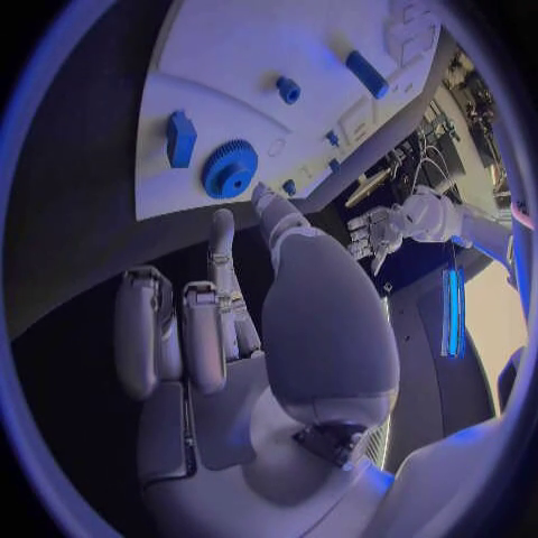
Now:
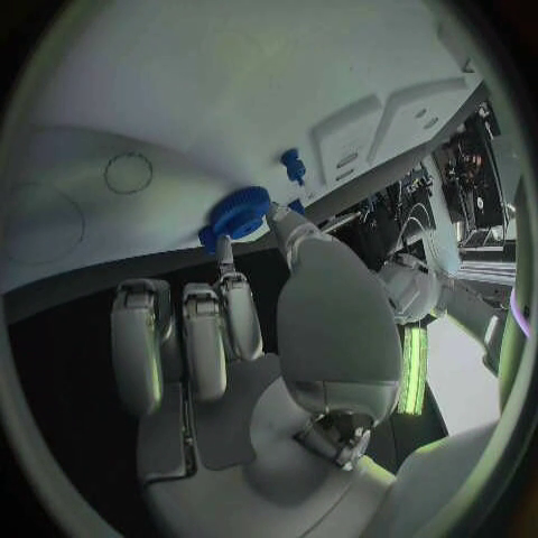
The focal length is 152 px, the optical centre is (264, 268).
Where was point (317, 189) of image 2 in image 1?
[346, 148]
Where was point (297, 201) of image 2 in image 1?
[334, 159]
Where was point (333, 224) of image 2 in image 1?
[365, 185]
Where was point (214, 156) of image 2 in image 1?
[302, 139]
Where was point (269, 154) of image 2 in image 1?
[321, 135]
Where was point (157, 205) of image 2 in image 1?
[275, 162]
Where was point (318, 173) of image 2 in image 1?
[345, 139]
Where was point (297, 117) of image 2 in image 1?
[332, 117]
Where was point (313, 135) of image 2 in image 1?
[339, 122]
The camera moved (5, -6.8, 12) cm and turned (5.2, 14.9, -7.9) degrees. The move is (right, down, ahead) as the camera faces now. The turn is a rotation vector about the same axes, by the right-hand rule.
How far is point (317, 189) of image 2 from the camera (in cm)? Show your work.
Match in image 1: (346, 148)
Lens distortion: too large to triangulate
Depth: about 20.2 cm
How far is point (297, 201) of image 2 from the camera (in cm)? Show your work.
Match in image 1: (334, 159)
Lens distortion: too large to triangulate
Depth: about 20.6 cm
